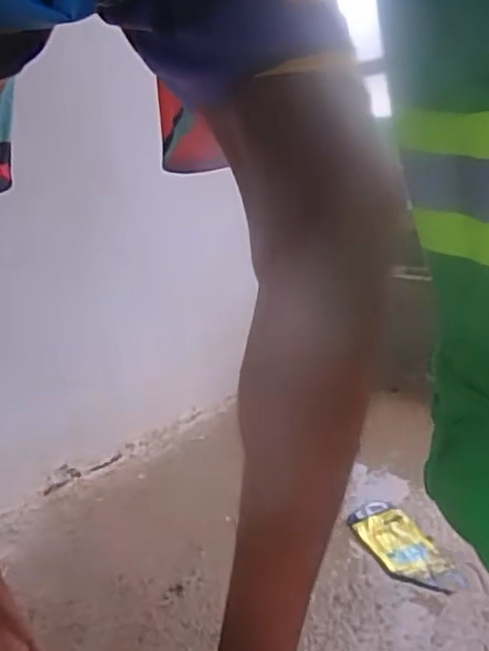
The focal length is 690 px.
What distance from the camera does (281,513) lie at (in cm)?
48.3

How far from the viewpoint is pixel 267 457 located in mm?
482

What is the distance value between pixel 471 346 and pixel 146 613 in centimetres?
62.9

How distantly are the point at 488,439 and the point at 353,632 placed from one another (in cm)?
55.2

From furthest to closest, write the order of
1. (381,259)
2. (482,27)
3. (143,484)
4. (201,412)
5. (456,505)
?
(201,412), (143,484), (381,259), (456,505), (482,27)

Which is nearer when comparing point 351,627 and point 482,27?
point 482,27

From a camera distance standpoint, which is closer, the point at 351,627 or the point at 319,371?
the point at 319,371

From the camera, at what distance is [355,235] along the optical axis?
46.9 centimetres

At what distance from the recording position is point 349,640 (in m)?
0.71

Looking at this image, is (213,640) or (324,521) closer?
(324,521)

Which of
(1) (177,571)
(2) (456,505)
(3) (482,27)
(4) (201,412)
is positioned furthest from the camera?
(4) (201,412)

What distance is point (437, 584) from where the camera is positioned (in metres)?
0.78

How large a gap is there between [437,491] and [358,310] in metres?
0.22

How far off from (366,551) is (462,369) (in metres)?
0.64

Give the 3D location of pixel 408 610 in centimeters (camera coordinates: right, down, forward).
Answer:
(17.0, 29.2, 73.6)

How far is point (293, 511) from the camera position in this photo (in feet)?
1.58

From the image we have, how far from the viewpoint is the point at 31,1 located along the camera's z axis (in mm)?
440

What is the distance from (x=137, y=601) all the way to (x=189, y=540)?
5.60 inches

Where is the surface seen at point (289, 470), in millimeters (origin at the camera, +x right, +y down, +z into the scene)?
(31, 98, 481)

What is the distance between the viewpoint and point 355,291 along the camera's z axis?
474 millimetres

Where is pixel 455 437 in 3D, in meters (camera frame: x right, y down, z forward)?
(0.077, 0.040, 0.252)

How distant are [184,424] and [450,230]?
98.0 cm

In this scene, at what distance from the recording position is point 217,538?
2.984ft
